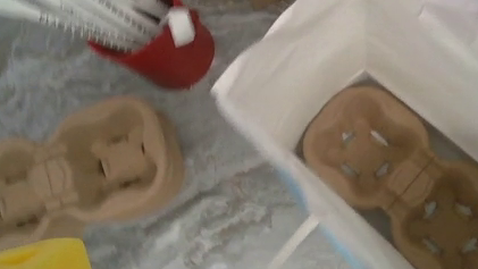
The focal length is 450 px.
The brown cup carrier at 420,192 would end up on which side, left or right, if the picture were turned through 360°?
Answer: right
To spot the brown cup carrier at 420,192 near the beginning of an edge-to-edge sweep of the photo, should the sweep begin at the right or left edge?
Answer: right
